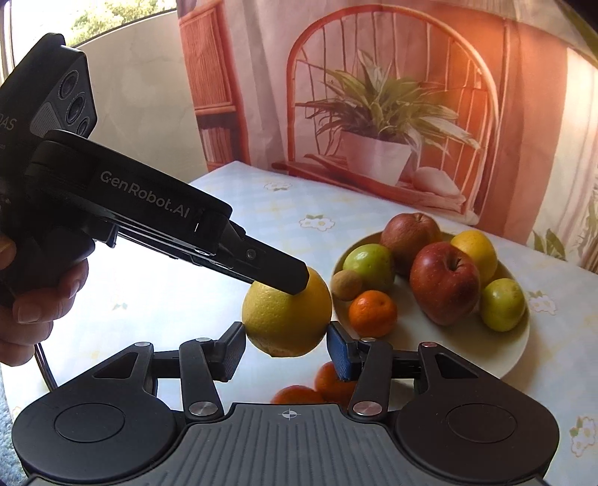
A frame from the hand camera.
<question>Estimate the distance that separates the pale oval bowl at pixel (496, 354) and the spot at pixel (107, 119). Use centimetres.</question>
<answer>roughly 111.9 centimetres</answer>
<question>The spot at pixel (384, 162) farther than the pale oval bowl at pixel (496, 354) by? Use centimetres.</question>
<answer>roughly 28.9 centimetres</answer>
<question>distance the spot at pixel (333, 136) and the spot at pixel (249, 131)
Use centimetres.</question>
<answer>roughly 22.2 centimetres</answer>
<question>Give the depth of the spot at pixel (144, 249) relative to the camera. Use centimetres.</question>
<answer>roughly 36.1 centimetres</answer>
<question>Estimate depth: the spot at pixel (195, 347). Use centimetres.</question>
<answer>roughly 8.9 centimetres</answer>
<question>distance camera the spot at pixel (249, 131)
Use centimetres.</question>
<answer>roughly 61.7 centimetres</answer>
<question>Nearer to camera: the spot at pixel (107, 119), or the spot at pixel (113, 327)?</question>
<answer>the spot at pixel (113, 327)</answer>
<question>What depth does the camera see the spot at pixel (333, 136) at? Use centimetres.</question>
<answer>roughly 50.8 centimetres</answer>
